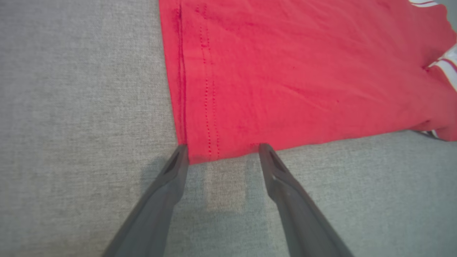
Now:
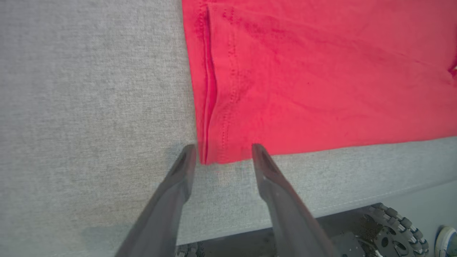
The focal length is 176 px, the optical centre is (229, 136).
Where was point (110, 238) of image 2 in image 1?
out of view
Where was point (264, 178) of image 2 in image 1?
on the gripper
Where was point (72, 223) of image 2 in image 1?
out of view
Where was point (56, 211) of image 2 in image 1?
out of view
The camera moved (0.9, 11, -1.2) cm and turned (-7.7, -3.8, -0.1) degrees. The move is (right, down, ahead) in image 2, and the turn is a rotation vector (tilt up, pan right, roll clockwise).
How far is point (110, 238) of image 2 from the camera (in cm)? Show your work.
In image 1: out of view, so can't triangulate
Depth by eye: about 12.1 cm
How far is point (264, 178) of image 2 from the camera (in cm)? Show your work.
In image 1: it moves with the camera, so can't triangulate
Depth by eye: about 8.3 cm
